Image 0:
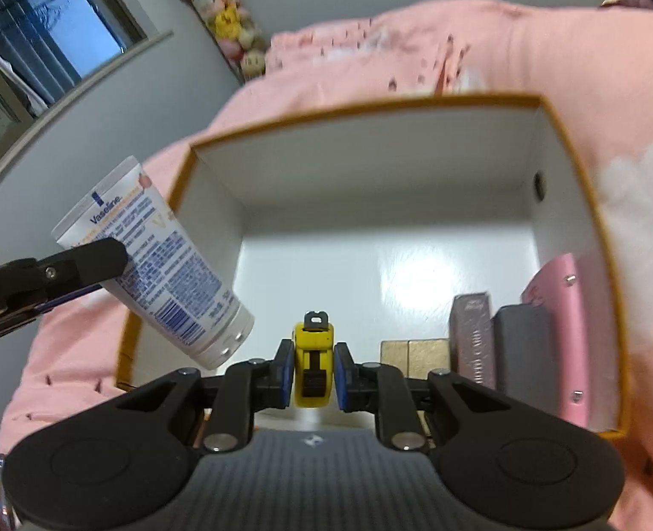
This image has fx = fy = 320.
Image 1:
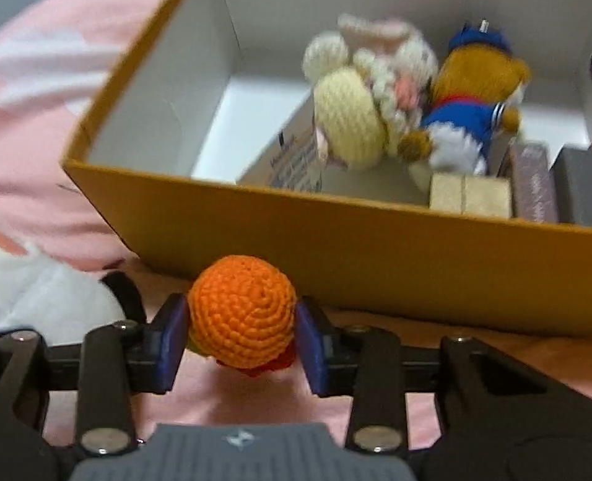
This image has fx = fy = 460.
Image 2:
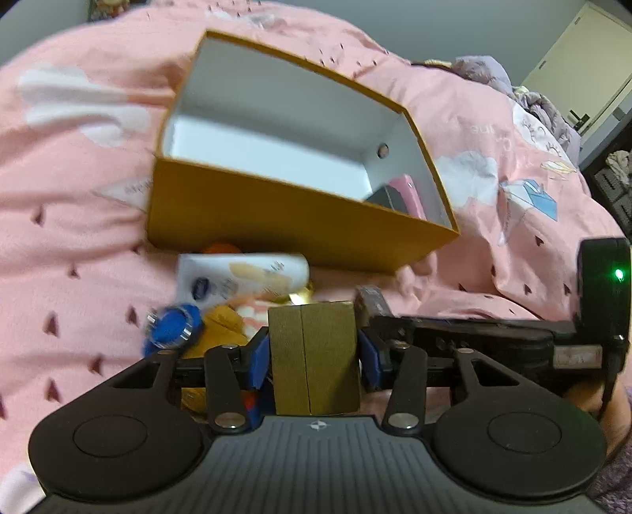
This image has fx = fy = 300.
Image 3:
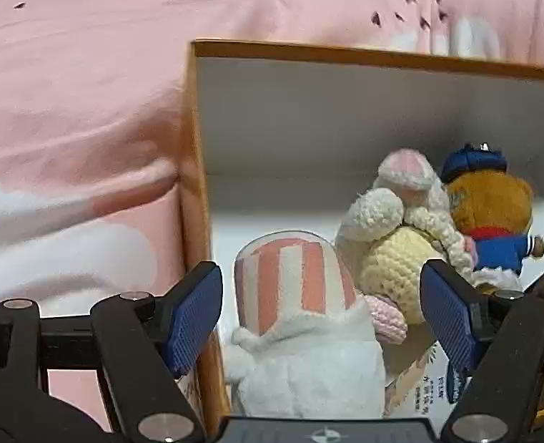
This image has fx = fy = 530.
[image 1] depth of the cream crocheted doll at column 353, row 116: 0.242 metres
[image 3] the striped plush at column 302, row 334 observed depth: 0.216 metres
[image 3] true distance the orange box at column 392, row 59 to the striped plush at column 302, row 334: 0.168 metres
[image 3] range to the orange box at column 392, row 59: 0.289 metres
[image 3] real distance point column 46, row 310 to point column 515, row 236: 0.265 metres
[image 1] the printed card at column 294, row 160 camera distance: 0.200 metres
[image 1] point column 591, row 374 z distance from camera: 0.201 metres
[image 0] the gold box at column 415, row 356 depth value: 0.180 metres
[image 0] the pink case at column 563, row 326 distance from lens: 0.141 metres
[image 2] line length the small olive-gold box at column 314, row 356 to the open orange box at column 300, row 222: 0.121 metres
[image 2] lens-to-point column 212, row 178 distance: 0.165 metres
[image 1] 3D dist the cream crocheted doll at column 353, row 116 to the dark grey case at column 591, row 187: 0.132 metres
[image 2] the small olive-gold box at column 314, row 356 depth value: 0.125 metres
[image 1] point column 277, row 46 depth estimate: 0.355 metres
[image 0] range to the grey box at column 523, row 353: 0.145 metres
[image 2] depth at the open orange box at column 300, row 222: 0.222 metres
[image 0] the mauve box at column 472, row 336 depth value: 0.174 metres
